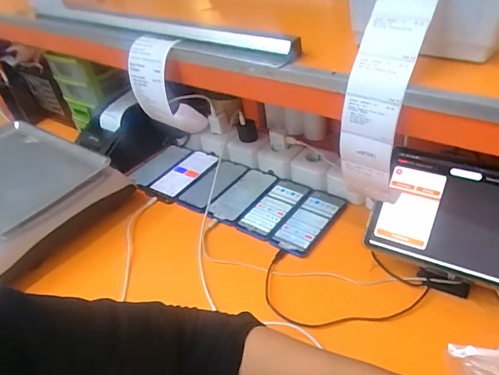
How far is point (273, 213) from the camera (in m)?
0.730
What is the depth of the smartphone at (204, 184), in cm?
80.9
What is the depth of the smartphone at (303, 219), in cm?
69.7
